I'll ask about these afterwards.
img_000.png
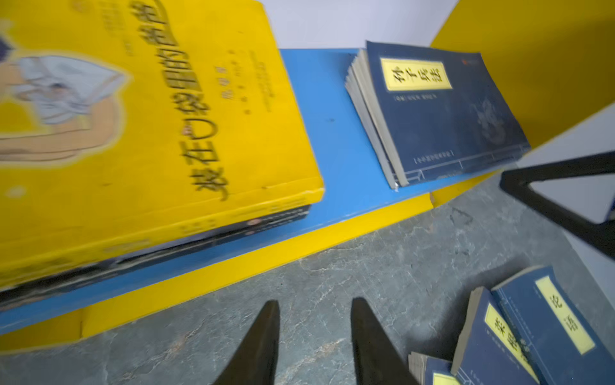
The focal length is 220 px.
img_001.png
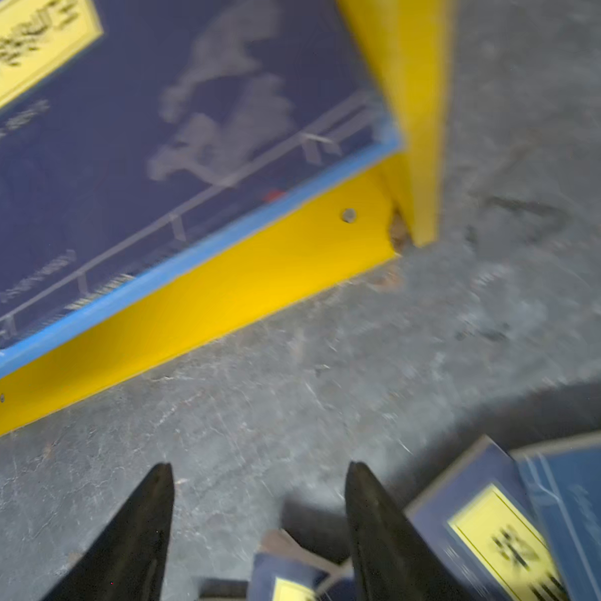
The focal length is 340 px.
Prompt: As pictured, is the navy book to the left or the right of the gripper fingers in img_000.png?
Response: Right

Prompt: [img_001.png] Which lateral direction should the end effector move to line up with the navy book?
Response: Left

